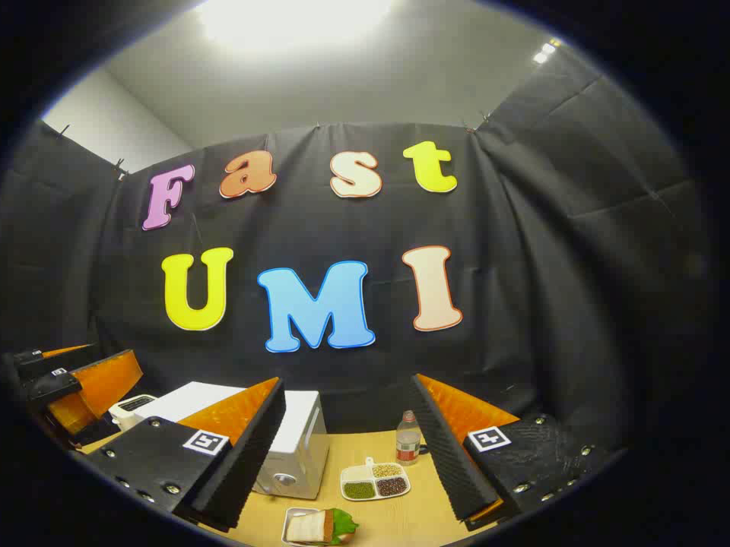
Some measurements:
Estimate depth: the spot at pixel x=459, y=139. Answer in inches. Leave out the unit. 34.8
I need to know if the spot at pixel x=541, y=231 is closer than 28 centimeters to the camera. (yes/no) no
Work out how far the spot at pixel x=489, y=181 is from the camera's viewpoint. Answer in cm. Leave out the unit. 79.4
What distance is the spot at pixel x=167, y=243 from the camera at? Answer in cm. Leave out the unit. 69.1
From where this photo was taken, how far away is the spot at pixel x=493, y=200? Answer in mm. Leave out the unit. 776
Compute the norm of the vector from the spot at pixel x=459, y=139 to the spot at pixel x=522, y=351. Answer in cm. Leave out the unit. 101.3
